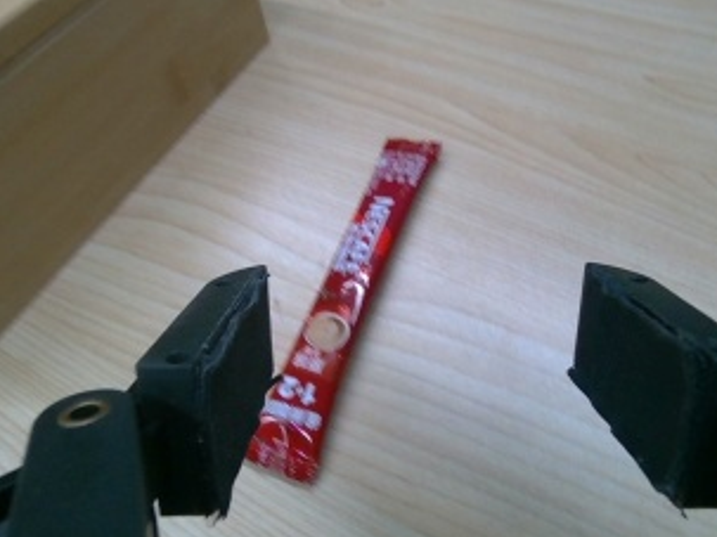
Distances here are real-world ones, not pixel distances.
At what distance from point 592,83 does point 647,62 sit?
34 millimetres

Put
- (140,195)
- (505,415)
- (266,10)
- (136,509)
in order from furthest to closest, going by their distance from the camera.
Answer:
1. (266,10)
2. (140,195)
3. (505,415)
4. (136,509)

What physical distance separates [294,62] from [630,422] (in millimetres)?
256

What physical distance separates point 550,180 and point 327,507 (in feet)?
0.53

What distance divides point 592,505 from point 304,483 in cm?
9.2

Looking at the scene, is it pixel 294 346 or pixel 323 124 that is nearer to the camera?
pixel 294 346

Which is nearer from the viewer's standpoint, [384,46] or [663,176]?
[663,176]

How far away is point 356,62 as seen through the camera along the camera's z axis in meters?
0.28

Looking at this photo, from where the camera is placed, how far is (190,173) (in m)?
0.25

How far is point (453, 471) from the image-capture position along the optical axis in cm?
16.7

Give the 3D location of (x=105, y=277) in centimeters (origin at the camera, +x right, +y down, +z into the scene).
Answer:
(-10.6, 0.4, 22.0)

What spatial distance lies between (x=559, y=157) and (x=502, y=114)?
0.04 m

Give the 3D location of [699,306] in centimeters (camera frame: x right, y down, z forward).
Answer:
(12.8, 1.4, 18.7)

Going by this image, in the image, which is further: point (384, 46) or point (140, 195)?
point (384, 46)

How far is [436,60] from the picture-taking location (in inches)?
10.74

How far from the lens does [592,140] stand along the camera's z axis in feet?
0.77

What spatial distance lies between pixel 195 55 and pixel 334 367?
0.17 m

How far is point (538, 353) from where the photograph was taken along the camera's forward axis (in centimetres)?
18.4

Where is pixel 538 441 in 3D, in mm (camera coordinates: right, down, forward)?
(60, 58, 169)

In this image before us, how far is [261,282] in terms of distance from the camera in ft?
0.31

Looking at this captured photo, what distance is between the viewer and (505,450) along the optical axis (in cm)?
16.9

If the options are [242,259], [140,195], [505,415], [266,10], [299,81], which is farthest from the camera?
[266,10]

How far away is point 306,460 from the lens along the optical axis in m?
0.17
